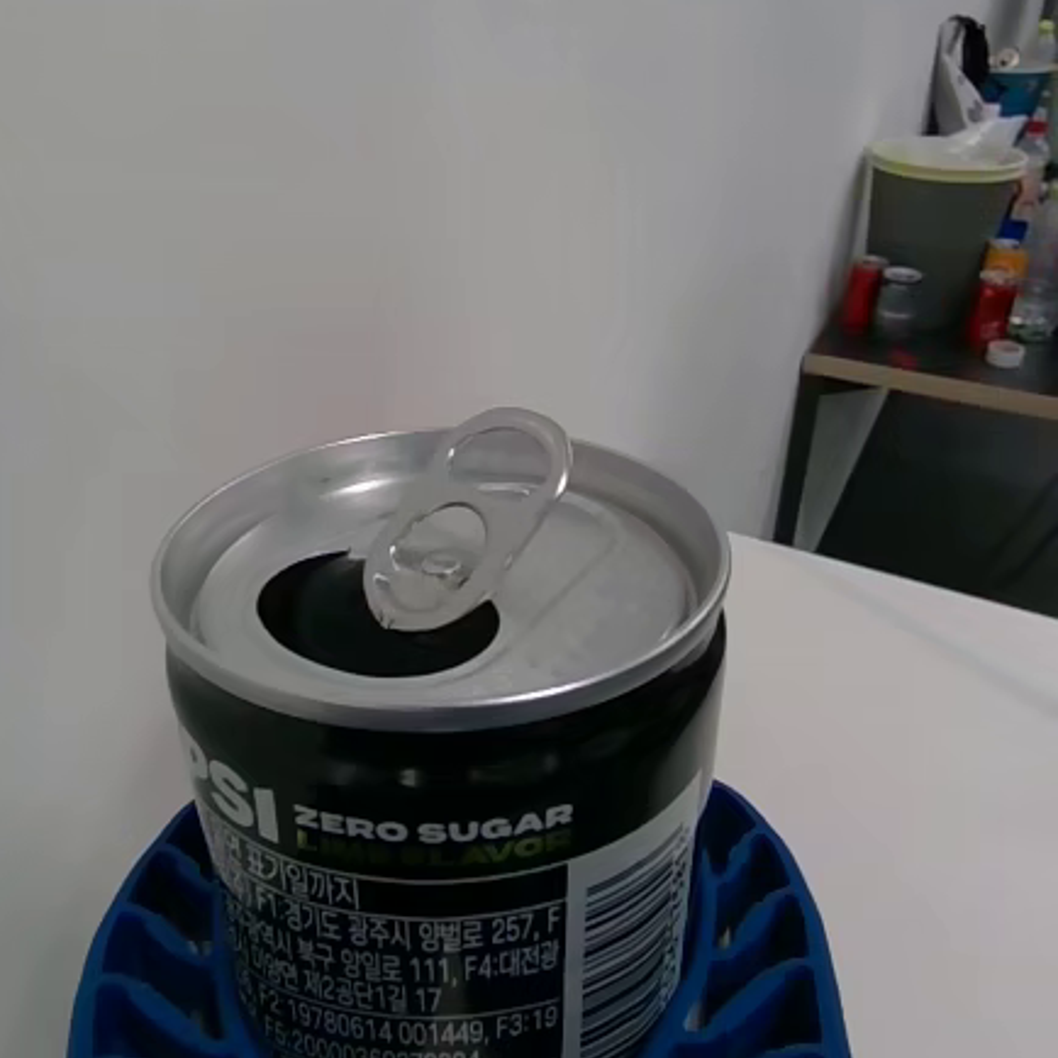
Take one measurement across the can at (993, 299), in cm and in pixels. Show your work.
Physical size ≈ 11.2 cm
Edge pixels: (980, 352), (1001, 271)
Size in pixels = √((1001 − 980)² + (352 − 271)²) = 84 px
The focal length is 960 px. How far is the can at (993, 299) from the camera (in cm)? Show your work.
Depth = focal length × physical size ÷ size in pixels = 960 × 11.2 ÷ 84 = 128.0 cm
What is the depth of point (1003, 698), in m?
0.609
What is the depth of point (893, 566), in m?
2.078
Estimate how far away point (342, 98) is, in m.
0.364
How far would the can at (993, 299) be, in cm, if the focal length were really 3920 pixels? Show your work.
Depth = focal length × physical size ÷ size in pixels = 3920 × 11.2 ÷ 84 = 522.7 cm
